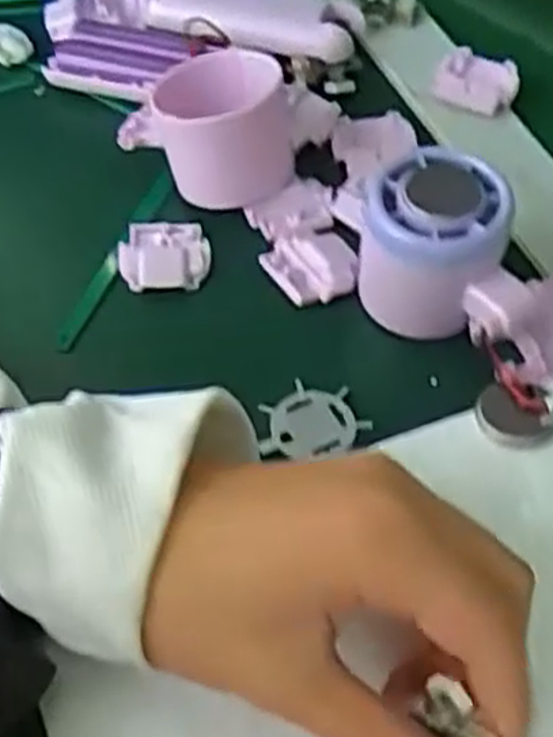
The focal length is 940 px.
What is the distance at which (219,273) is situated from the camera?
416mm

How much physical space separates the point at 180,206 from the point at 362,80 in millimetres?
129

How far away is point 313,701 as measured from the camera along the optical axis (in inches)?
9.64

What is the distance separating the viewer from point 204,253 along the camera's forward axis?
1.363 ft

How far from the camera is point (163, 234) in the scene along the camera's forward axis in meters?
0.42

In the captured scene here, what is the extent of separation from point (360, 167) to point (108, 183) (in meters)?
0.15

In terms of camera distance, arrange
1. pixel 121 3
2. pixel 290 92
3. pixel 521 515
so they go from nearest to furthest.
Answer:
pixel 521 515 < pixel 290 92 < pixel 121 3

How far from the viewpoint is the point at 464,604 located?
0.23 m

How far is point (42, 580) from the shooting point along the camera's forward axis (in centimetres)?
24.7

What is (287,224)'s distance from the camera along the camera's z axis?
0.43 metres

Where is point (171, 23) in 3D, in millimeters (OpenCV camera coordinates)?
(-52, -170, 489)

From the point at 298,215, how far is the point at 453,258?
9.7 cm

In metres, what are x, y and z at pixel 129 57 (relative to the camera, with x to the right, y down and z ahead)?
(-0.070, -0.147, 0.470)

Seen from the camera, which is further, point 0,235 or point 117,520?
point 0,235

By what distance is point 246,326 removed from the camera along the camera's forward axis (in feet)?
1.31

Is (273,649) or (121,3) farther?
(121,3)

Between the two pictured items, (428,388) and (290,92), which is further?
(290,92)

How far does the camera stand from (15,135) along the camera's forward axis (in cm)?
49.7

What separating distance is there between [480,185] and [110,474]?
190 mm

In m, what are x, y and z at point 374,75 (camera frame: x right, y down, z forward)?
(0.049, -0.147, 0.498)

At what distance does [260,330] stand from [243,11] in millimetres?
192

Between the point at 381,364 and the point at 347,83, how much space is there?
0.17 meters

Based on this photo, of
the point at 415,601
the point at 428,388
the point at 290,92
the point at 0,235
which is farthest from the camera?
the point at 0,235
